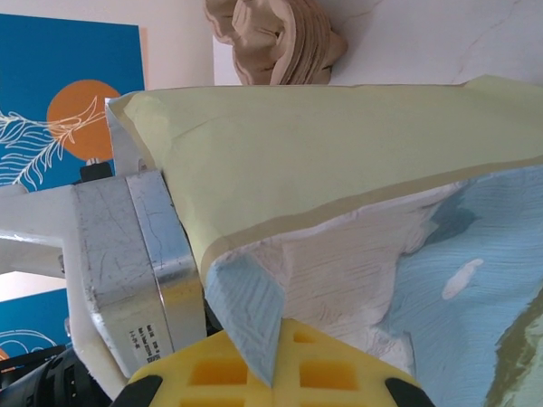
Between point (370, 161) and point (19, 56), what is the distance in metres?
0.768

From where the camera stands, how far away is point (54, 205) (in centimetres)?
9.1

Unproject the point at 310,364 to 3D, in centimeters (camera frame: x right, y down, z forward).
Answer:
(0.8, 3.2, 7.0)

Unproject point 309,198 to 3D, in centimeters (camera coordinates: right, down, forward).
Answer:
(0.9, -0.1, 8.4)

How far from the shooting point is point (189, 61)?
79.0cm

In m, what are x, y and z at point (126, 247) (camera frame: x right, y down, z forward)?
(-0.032, 0.010, 0.078)

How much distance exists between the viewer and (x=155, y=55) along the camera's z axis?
2.458ft

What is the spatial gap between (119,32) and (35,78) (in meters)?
0.181

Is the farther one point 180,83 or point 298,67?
point 180,83

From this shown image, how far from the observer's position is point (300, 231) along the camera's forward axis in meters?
0.078

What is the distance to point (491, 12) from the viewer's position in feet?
0.844

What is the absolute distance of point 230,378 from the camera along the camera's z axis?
7.2cm

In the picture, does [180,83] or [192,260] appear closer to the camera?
[192,260]

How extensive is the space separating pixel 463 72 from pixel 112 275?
11.87 inches

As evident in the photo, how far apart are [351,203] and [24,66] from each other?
30.47 inches

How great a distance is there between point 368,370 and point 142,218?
0.059m

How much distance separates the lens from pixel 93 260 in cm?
7.6

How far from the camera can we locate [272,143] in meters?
0.098

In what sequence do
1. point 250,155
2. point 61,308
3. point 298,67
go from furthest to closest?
point 61,308
point 298,67
point 250,155

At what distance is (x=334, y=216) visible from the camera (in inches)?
3.21

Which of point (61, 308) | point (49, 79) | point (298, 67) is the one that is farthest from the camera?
point (61, 308)

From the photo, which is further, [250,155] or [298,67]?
[298,67]
